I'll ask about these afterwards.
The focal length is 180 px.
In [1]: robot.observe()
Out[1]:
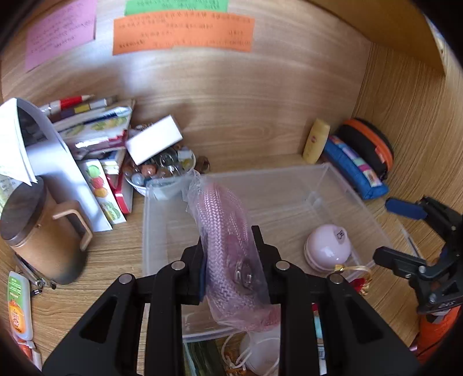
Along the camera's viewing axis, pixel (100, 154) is 16 centimeters out.
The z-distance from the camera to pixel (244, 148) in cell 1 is 35 centimeters.
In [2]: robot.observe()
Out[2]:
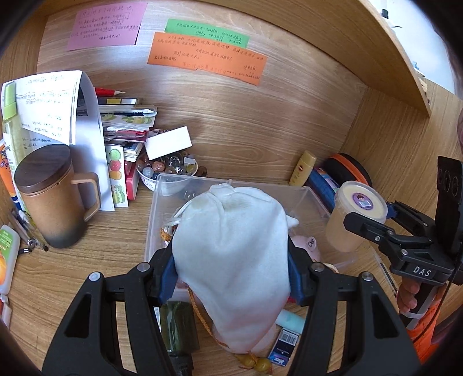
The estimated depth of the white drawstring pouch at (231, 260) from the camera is 8 centimeters.
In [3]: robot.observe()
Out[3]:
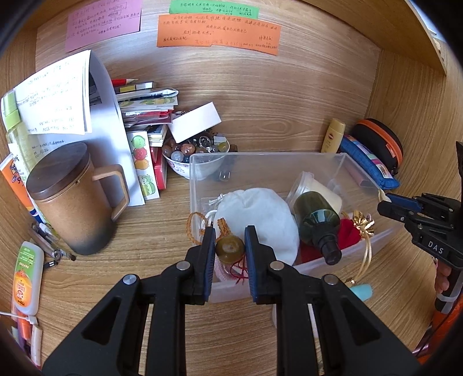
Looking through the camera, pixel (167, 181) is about 29 centimeters away.
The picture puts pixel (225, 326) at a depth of 13 centimeters.
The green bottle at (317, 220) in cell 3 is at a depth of 14 centimeters.
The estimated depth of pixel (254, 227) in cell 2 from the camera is 8 centimeters.
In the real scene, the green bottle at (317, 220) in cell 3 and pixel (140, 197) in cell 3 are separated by 22 centimeters, point to point.
